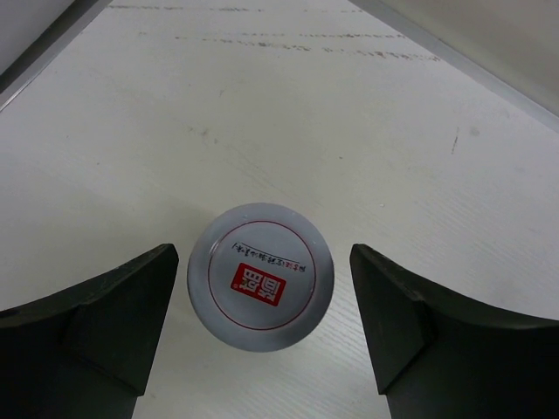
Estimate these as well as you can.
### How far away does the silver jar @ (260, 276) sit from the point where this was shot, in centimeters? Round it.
14 centimeters.

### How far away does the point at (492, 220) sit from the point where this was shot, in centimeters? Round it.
26 centimeters.

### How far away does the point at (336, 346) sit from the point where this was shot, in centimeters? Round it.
23 centimeters.

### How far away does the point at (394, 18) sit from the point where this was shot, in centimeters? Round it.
31 centimeters.

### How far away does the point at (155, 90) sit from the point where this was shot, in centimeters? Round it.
25 centimeters.

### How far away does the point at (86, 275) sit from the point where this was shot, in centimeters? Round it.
22 centimeters.

